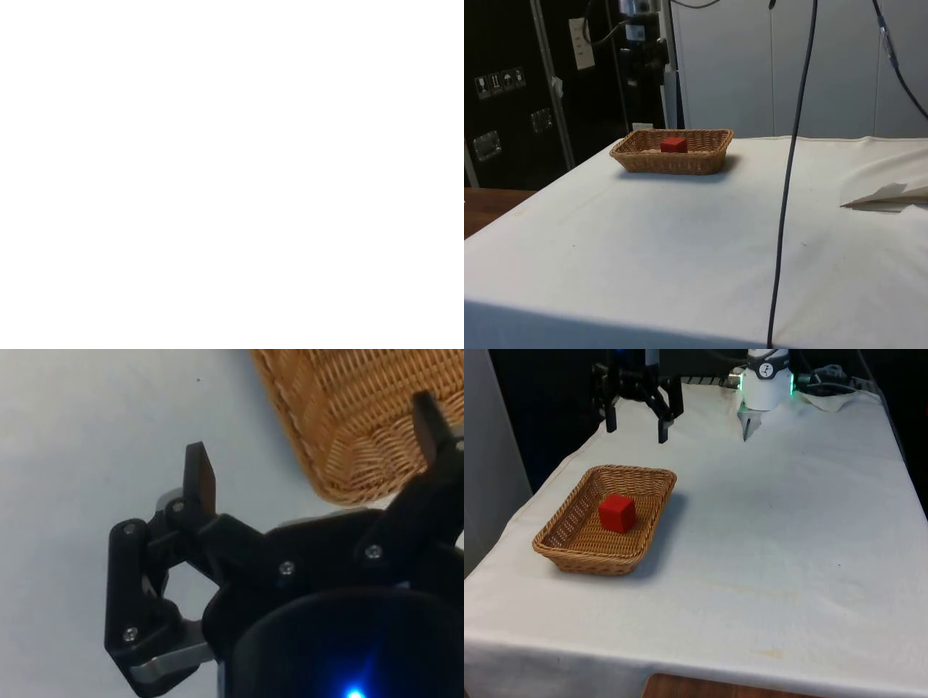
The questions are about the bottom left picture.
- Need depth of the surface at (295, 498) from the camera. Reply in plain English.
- Roughly 522 millimetres from the viewpoint.
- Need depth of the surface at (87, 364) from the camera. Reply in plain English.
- Roughly 441 millimetres from the viewpoint.
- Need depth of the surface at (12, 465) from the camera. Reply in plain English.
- Roughly 491 millimetres from the viewpoint.
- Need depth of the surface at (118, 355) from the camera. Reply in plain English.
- Roughly 438 millimetres from the viewpoint.
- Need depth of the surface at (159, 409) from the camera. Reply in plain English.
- Roughly 466 millimetres from the viewpoint.
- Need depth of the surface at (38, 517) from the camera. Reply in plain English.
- Roughly 522 millimetres from the viewpoint.
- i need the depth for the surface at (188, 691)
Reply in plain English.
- Its depth is about 675 millimetres.
